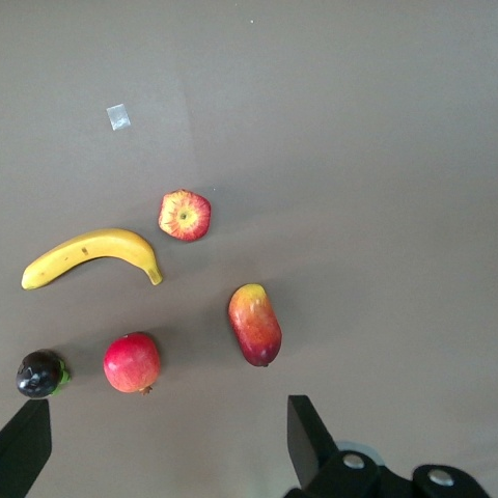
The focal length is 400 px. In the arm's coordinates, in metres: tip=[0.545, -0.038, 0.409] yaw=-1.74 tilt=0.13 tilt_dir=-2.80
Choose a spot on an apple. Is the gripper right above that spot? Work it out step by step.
Apple: at (185, 215)
Going straight down, the gripper lands at: (171, 240)
Gap right in the picture ≈ 0.018 m
Gap up in the picture ≈ 0.042 m
Picture right, in the arm's axes = (cos(yaw), sin(yaw)) = (cos(-1.74), sin(-1.74)) = (-0.168, -0.986)
Picture up, in the arm's axes = (-sin(yaw), cos(yaw)) = (0.986, -0.168)
Move = gap right * picture right + gap up * picture up = 0.018 * (-0.168, -0.986) + 0.042 * (0.986, -0.168) = (0.038, -0.025) m
Target = tip + move = (0.545, -0.038) + (0.038, -0.025) = (0.583, -0.063) m
Distance to move = sqrt(0.038^2 + (-0.025)^2) = 0.045 m
Lined up (within 0.02 m)? 0.045 >= 0.02, so no
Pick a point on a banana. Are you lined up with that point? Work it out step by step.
Banana: at (92, 256)
Going straight down, the gripper lands at: (171, 240)
Gap right in the picture ≈ -0.104 m
Gap up in the picture ≈ -0.013 m
Picture right, in the arm's axes = (cos(yaw), sin(yaw)) = (cos(-1.74), sin(-1.74)) = (-0.168, -0.986)
Picture up, in the arm's axes = (-sin(yaw), cos(yaw)) = (0.986, -0.168)
Move = gap right * picture right + gap up * picture up = -0.104 * (-0.168, -0.986) + (-0.013) * (0.986, -0.168) = (0.005, 0.105) m
Target = tip + move = (0.545, -0.038) + (0.005, 0.105) = (0.550, 0.067) m
Distance to move = sqrt(0.005^2 + 0.105^2) = 0.105 m
Lined up (within 0.02 m)? 0.105 >= 0.02, so no
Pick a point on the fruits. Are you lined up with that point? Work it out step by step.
Fruits: at (132, 363)
Going straight down, the gripper lands at: (171, 240)
Gap right in the picture ≈ -0.058 m
Gap up in the picture ≈ -0.153 m
Picture right, in the arm's axes = (cos(yaw), sin(yaw)) = (cos(-1.74), sin(-1.74)) = (-0.168, -0.986)
Picture up, in the arm's axes = (-sin(yaw), cos(yaw)) = (0.986, -0.168)
Move = gap right * picture right + gap up * picture up = -0.058 * (-0.168, -0.986) + (-0.153) * (0.986, -0.168) = (-0.141, 0.083) m
Target = tip + move = (0.545, -0.038) + (-0.141, 0.083) = (0.404, 0.045) m
Distance to move = sqrt((-0.141)^2 + 0.083^2) = 0.164 m
Lined up (within 0.02 m)? 0.164 >= 0.02, so no
